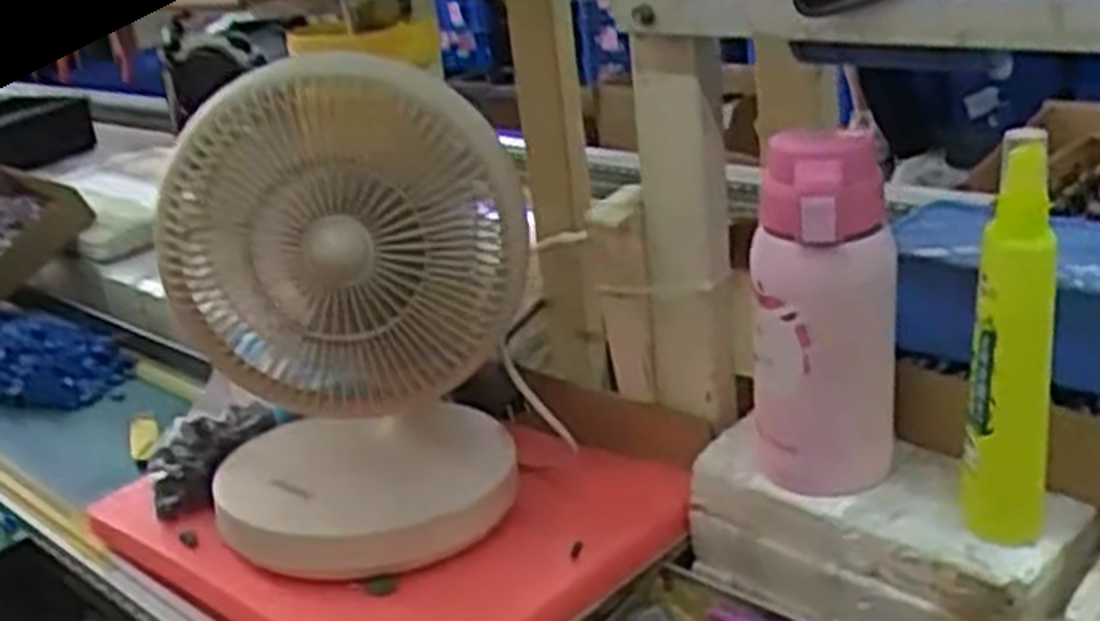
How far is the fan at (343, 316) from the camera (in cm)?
69.5
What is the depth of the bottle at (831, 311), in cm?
65.1
